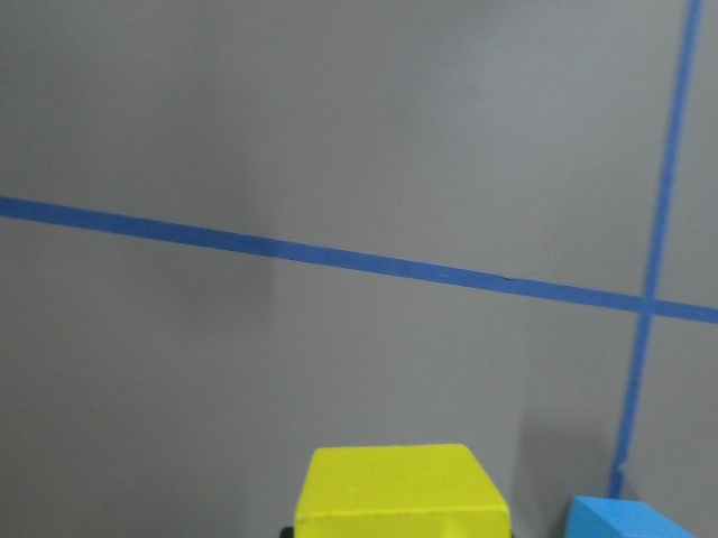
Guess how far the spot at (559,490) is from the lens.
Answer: approximately 32.2cm
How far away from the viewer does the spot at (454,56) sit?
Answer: approximately 29.9cm
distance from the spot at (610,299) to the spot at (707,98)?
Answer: approximately 14.4cm
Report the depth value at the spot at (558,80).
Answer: approximately 31.1cm
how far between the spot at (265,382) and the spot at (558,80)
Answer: approximately 24.6cm
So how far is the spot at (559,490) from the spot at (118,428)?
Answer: approximately 26.1cm
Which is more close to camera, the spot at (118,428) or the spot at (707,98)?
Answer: the spot at (118,428)
